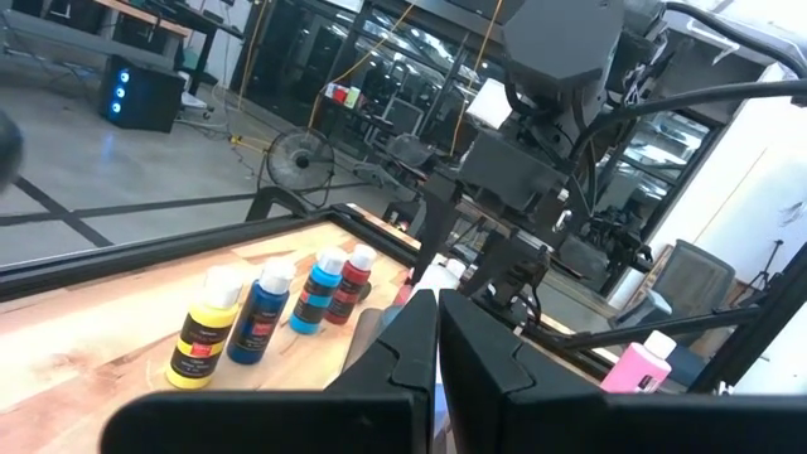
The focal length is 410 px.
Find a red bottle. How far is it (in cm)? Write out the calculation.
Position in the image: (359, 264)
Edges: (336, 323), (366, 247)
Size in pixels = √((366 − 336)² + (323 − 247)²) = 82 px
True size ≈ 10.2 cm
Depth = focal length × true size / size in pixels = 410 × 10.2 / 82 = 51.0 cm
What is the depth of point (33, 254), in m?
1.55
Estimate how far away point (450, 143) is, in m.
4.40
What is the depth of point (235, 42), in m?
4.28
